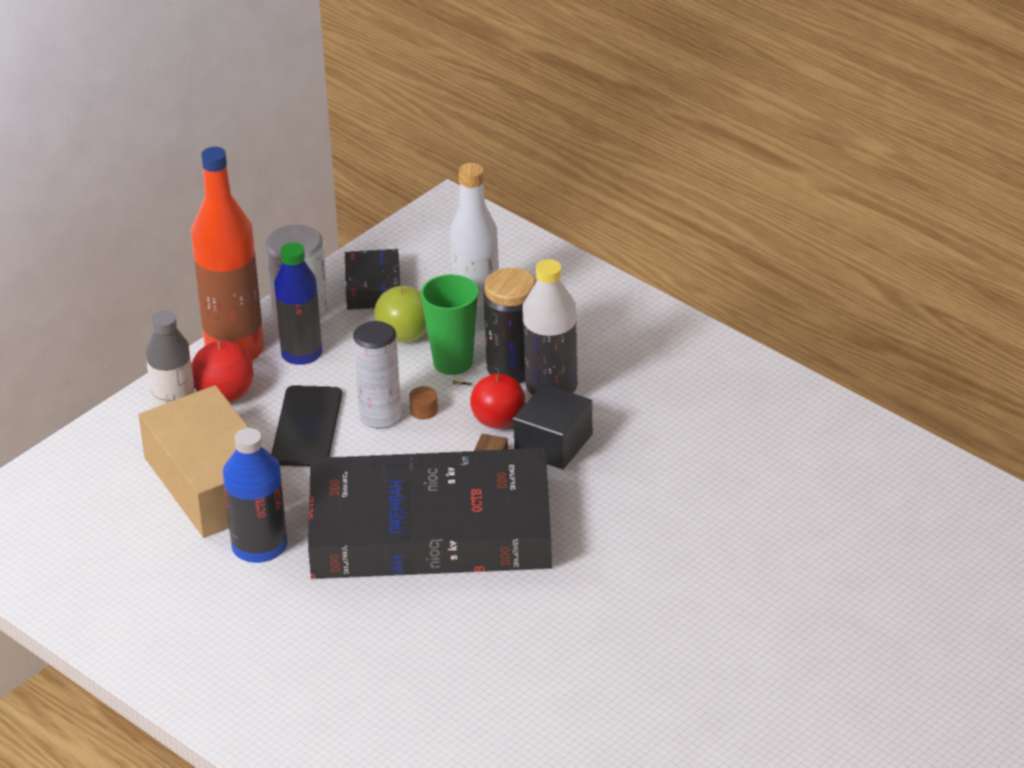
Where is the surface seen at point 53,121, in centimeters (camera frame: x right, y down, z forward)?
(-58.4, -33.4, 407.0)

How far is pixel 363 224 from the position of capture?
17.465 feet

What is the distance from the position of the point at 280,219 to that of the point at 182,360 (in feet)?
2.113

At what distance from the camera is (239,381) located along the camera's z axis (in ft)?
12.943

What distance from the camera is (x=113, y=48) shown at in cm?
409.6

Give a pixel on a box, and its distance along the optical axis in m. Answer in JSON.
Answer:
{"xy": [429, 513], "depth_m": 3.738}

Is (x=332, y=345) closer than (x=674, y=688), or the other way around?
(x=674, y=688)

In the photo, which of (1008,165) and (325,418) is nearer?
(325,418)

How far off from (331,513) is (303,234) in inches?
18.65

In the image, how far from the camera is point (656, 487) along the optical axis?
151.05 inches

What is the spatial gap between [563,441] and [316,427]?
316 millimetres

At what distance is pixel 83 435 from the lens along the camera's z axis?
3.943 m

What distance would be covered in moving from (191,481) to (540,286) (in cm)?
48.3

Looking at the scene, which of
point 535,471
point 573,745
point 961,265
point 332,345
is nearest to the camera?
point 573,745

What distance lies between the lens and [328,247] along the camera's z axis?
4611 mm

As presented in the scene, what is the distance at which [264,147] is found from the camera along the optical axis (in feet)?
14.460

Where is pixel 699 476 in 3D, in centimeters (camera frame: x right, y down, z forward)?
(22.6, 11.1, 385.0)

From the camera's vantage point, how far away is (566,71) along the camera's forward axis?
5.657m
